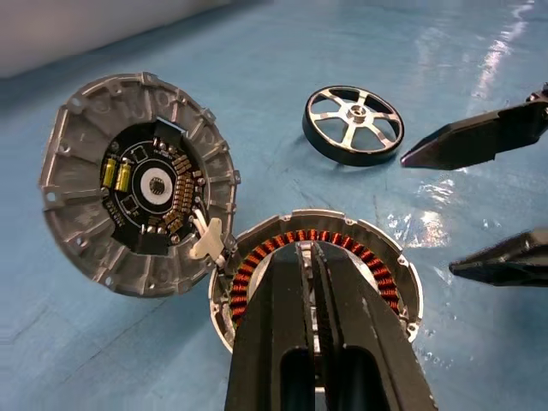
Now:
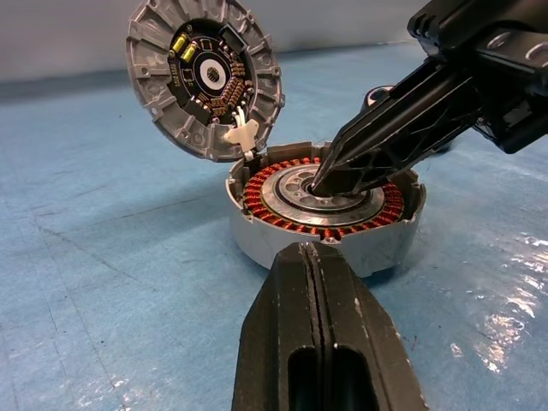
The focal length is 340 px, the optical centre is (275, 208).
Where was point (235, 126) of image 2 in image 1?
[196, 234]
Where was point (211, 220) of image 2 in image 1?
[192, 325]
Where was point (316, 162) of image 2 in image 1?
[290, 239]
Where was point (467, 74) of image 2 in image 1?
moved
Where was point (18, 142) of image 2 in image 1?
out of view
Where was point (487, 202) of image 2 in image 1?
[448, 222]
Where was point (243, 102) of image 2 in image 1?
[197, 198]
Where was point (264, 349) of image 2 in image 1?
on the gripper
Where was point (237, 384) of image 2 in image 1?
on the gripper
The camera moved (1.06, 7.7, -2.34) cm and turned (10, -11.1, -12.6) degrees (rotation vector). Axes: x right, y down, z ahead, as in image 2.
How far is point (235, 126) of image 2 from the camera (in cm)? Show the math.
Same point in image 1: (196, 234)
Lens distortion: small
With the camera's turn undone = (196, 234) rotated by (-10, 11.1, 12.6) degrees = (252, 282)
Parallax in y = 282 - 126 = 156 px
Pixels from centre = 282 - 208 = 74 px
Depth = (focal length * move down - pixels from centre * move ahead) / parallax = (340 * 7.7 - 74 * (-2.34)) / 156 = (2618 - (-173.16)) / 156 = 2791.16 / 156 = 17.9 cm
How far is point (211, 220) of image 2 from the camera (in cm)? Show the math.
Same point in image 1: (192, 325)
Lens distortion: small
With the camera's turn undone = (192, 325) rotated by (-10, 11.1, 12.6) degrees = (225, 375)
Parallax in y = 375 - 220 = 155 px
Pixels from centre = 375 - 208 = 167 px
Depth = (focal length * move down - pixels from centre * move ahead) / parallax = (340 * 7.7 - 167 * (-2.34)) / 155 = (2618 - (-390.78)) / 155 = 3008.78 / 155 = 19.4 cm
